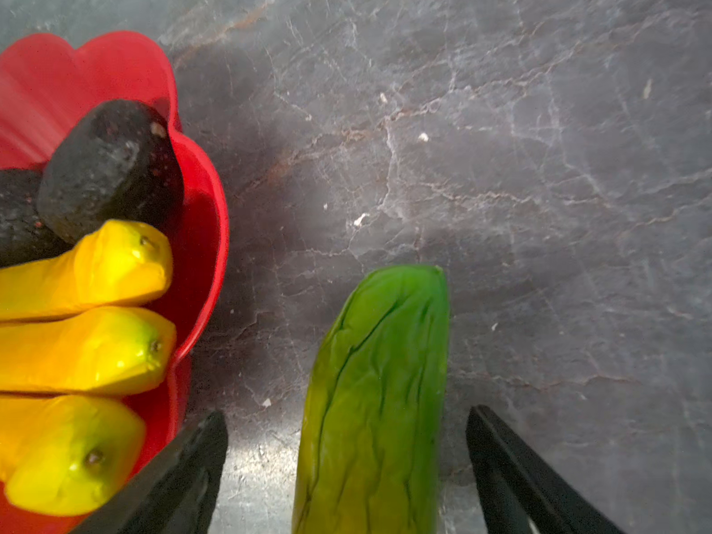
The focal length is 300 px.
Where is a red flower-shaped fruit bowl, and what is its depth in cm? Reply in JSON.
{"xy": [45, 83], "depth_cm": 17.5}
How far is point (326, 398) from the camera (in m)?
0.098
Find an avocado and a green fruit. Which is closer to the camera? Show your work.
Avocado: pixel (110, 172), depth ~ 13.3 cm
Green fruit: pixel (367, 460), depth ~ 9.1 cm
Depths: 9.1 < 13.3
Closer to the camera: green fruit
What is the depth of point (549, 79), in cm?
13.3
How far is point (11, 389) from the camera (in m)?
0.117
